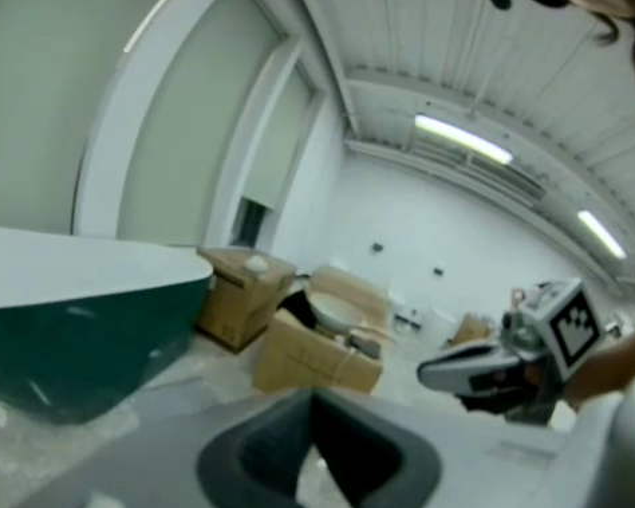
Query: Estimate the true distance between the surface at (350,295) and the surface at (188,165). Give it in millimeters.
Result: about 1378 mm
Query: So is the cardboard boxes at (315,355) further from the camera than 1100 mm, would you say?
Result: nope
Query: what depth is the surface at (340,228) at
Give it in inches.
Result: about 139.3 in
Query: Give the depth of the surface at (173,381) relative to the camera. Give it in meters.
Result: about 0.698 m
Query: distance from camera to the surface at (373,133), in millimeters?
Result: about 3229 mm
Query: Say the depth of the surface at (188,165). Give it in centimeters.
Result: about 120.8 cm
